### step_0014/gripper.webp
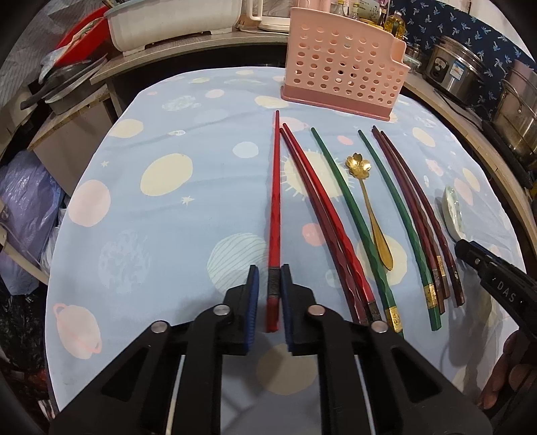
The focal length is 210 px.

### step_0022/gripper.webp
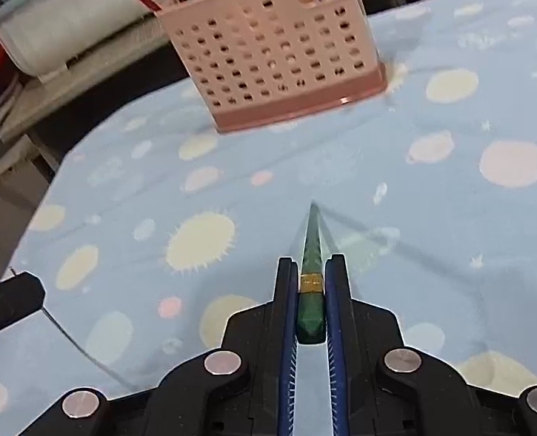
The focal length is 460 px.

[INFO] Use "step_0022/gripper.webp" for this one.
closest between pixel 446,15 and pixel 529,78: Pixel 529,78.
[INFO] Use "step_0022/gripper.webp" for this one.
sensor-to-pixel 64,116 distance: 761 mm.
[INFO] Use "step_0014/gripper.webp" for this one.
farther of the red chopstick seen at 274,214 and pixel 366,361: The red chopstick seen at 274,214.
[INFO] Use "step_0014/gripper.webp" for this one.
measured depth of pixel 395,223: 157 mm.
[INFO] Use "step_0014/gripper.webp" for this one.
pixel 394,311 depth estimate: 111 mm.
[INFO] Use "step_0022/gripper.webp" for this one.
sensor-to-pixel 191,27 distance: 396 mm.
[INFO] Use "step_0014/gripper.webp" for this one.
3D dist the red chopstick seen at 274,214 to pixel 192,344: 107 mm.
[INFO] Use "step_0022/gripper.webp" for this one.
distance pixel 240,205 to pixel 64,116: 546 mm.
